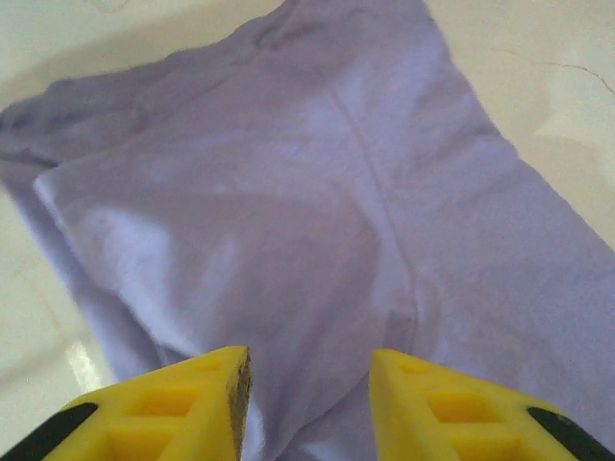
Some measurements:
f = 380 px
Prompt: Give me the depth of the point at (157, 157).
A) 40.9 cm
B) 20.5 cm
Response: B) 20.5 cm

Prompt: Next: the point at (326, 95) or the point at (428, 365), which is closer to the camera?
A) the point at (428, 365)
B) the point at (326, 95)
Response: A) the point at (428, 365)

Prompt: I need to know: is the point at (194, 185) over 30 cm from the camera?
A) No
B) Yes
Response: A) No

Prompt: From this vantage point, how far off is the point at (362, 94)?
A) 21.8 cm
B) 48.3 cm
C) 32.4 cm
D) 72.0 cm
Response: A) 21.8 cm

